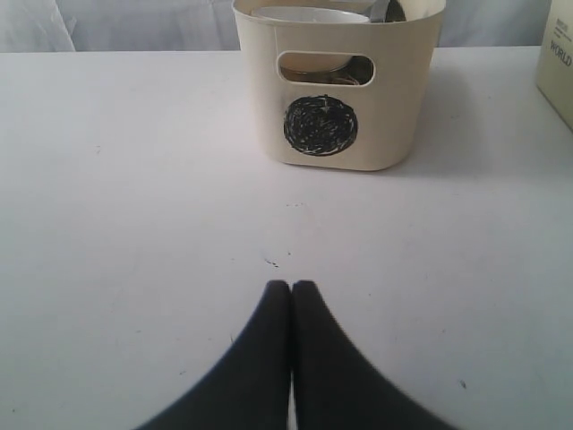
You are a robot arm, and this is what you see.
Prompt: Which has more distance from the camera: pixel (78, 19) or pixel (329, 387)? Reply in plain English.
Response: Pixel (78, 19) lies farther out.

Prompt: Depth of pixel (138, 67) from the viewer? Roughly is fine. Reply in plain English.
Response: Close to 65cm.

Prompt: camera to pixel (339, 374) distance pls
Roughly is fine. Reply in plain English.
Response: Estimated at 7cm.

Prompt: how far away is pixel (536, 98) from the camera in this shot
Roughly is fine. Reply in plain English.
Response: 52cm or so.

